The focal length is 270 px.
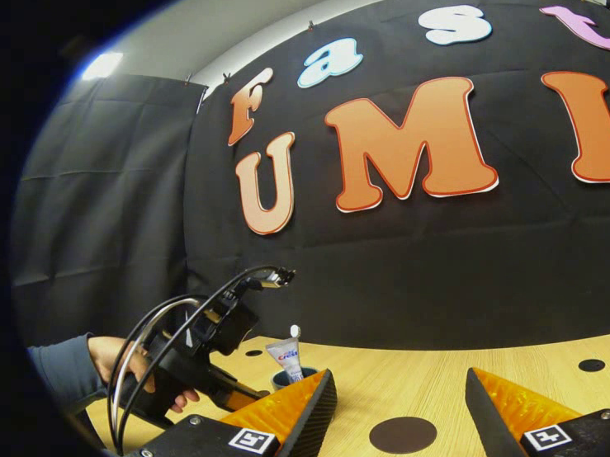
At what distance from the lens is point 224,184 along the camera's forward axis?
976 millimetres

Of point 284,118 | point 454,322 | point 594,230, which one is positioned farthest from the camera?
point 284,118

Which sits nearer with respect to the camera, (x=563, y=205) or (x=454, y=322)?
(x=563, y=205)

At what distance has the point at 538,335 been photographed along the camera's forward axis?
12.92 inches

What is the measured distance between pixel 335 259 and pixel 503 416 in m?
0.59

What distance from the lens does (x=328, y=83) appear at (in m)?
0.67

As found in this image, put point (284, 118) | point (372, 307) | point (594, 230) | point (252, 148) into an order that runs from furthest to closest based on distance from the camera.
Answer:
point (252, 148), point (284, 118), point (372, 307), point (594, 230)

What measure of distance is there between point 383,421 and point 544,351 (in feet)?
1.18

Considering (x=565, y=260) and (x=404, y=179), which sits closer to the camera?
(x=565, y=260)

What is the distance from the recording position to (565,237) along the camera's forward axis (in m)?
0.30

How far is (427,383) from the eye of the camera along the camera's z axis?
34.7 cm

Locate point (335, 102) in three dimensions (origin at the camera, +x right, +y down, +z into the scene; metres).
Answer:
(0.051, -0.385, 0.642)

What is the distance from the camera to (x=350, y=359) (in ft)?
1.80

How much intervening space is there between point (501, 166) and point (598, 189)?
20.3 centimetres

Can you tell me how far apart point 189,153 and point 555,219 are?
1302 mm

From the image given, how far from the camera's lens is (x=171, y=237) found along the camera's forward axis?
3.173 feet

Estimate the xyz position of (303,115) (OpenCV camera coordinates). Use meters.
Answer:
(-0.031, -0.374, 0.718)

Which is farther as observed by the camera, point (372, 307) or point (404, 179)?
point (372, 307)

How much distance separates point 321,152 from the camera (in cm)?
65.5

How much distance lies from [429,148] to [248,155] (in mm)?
625

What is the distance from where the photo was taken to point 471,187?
0.41 m

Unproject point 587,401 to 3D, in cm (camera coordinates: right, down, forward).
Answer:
(34.2, 25.5, 11.2)

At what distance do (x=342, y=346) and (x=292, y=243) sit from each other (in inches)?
13.75
